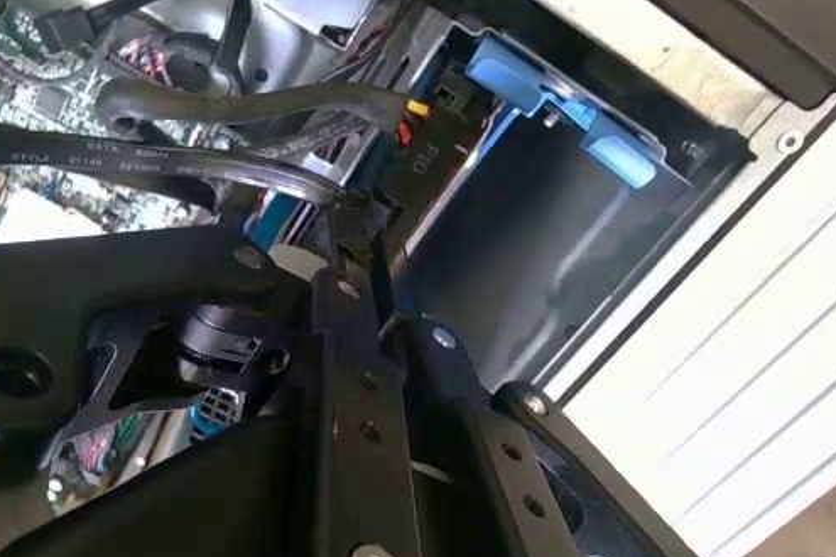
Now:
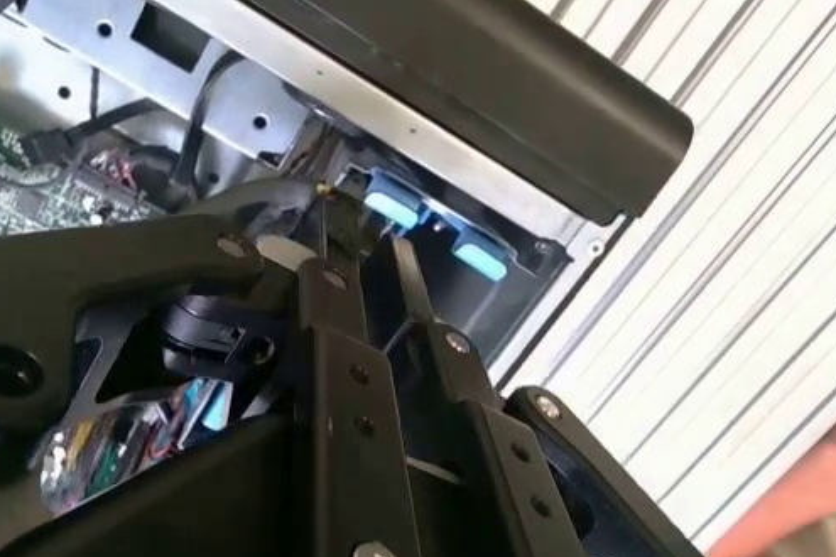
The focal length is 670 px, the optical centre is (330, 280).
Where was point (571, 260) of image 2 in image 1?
[753, 159]
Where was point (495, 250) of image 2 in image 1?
[640, 146]
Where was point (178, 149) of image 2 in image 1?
[220, 33]
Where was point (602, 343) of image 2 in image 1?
[704, 279]
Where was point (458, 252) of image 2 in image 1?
[592, 146]
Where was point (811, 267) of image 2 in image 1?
out of view
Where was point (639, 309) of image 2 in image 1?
[752, 241]
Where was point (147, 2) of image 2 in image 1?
out of view
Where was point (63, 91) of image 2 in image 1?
out of view
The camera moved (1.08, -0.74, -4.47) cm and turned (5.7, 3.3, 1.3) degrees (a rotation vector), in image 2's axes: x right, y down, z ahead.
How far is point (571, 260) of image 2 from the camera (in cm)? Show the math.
Same point in image 1: (753, 159)
Lens distortion: small
Corrected for the turn = (753, 159) rotated by (-5.7, -3.3, -1.3) degrees = (694, 221)
Disparity in x = 694 − 571 = 123 px
Pixels from centre = 694 − 330 = 364 px
Depth = (focal length × move right − pixels from centre × move ahead) ÷ disparity = (670 × 1.08 − 364 × (-4.47)) ÷ 123 = (723.6 − (-1627.08)) ÷ 123 = 2350.68 ÷ 123 = 19.1 cm
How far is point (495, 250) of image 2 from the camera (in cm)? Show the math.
Same point in image 1: (640, 146)
Lens distortion: small
Corrected for the turn = (640, 146) rotated by (-5.7, -3.3, -1.3) degrees = (588, 210)
Disparity in x = 588 − 495 = 93 px
Pixels from centre = 588 − 330 = 258 px
Depth = (focal length × move right − pixels from centre × move ahead) ÷ disparity = (670 × 1.08 − 258 × (-4.47)) ÷ 93 = (723.6 − (-1153.26)) ÷ 93 = 1876.86 ÷ 93 = 20.2 cm
